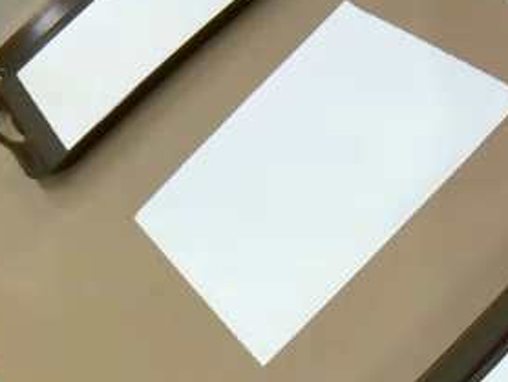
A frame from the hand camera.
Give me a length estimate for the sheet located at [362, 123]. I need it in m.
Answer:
0.302
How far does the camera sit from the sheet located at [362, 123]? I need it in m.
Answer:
0.565
